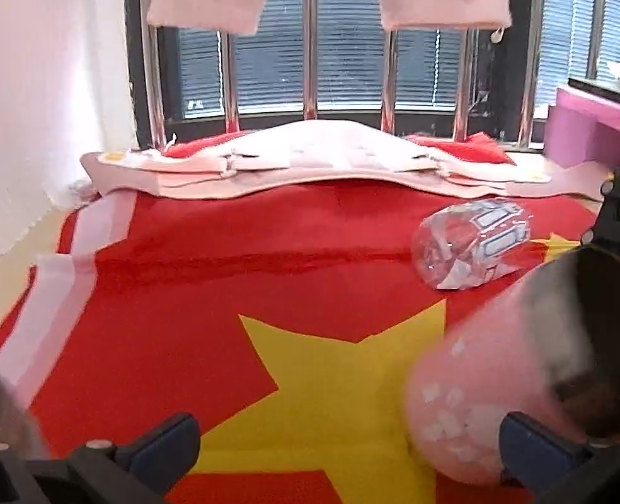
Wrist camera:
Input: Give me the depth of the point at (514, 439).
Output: 123 millimeters
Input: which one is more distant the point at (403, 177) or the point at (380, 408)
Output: The point at (403, 177)
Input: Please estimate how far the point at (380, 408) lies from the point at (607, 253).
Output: 157 millimeters
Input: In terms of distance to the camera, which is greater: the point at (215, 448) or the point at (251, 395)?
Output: The point at (251, 395)
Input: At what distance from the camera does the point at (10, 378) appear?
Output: 292 millimeters
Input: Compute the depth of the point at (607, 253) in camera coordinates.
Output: 165 millimeters
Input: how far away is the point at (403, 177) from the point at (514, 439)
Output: 479 millimeters
